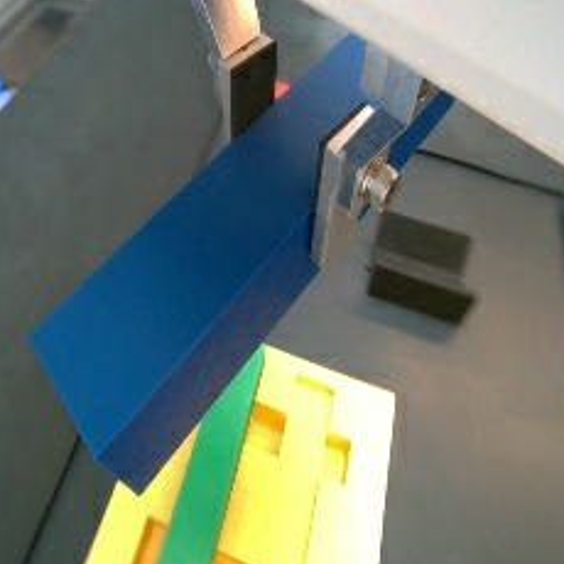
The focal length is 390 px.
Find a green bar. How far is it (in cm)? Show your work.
Pixel: (187, 555)
Edges: (188, 462), (233, 476)
Apparent size = √((233 − 188)² + (476 − 462)²) = 47 px
Actual size ≈ 3.8 cm
Distance = focal length × actual size / apparent size = 390 × 3.8 / 47 = 31.5 cm
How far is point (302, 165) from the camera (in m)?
0.153
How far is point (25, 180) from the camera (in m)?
0.392
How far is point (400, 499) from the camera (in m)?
0.387
